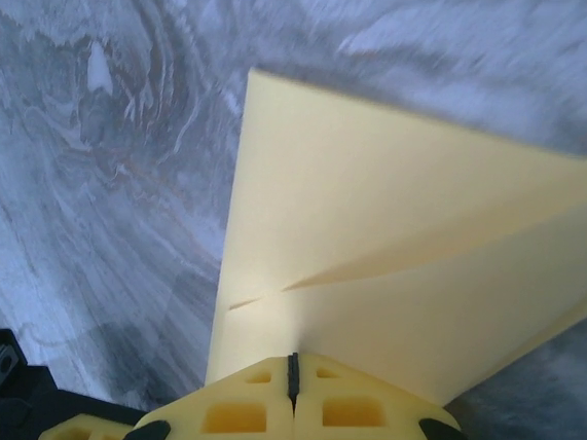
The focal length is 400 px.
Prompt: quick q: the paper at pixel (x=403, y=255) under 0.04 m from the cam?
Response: No.

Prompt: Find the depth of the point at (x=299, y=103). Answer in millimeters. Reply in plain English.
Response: From where the picture was taken, the point at (x=299, y=103) is about 84 mm away.

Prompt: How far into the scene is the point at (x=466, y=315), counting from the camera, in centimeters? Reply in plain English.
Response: The range from the camera to the point at (x=466, y=315) is 6.7 cm.

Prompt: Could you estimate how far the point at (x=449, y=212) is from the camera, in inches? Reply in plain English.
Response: In this image, the depth of the point at (x=449, y=212) is roughly 2.6 in.

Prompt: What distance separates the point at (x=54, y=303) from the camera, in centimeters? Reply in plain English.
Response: From the lens, the point at (x=54, y=303) is about 23.4 cm away.

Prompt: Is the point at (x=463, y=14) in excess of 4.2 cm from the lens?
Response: Yes.

